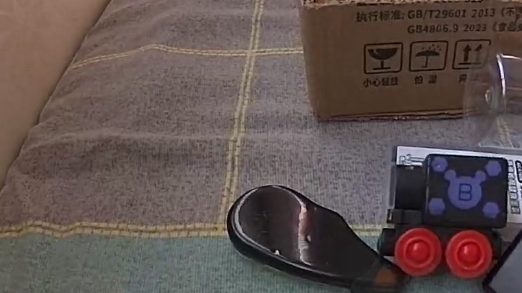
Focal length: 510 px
Which of the image's two halves, left or right, should you print if you want the black toy train out of the print? left
To move the black toy train toward the middle of the image, do I slide it left or right? left
